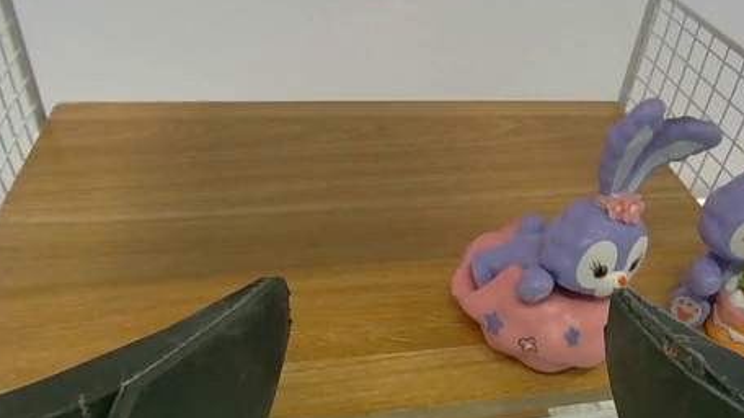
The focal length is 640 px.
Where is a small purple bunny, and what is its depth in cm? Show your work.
Location: (588, 253)
Edge pixels: (520, 298), (708, 121)
Size in the image = √((708 − 520)² + (298 − 121)²) = 258 px
True size ≈ 7.2 cm
Distance from the camera = focal length × true size ÷ size in the image = 640 × 7.2 ÷ 258 = 17.9 cm
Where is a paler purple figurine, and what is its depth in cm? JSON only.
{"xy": [537, 281], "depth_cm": 18.6}
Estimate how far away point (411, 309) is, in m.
0.224
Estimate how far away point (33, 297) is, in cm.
20.8
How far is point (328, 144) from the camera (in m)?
0.299
